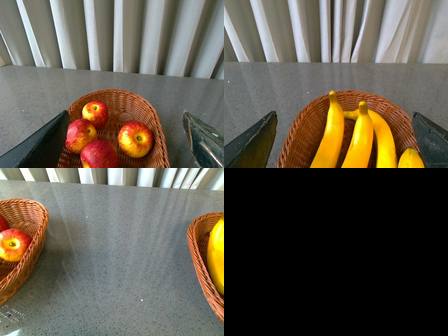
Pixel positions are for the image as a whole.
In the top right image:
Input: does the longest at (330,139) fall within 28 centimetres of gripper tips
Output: Yes.
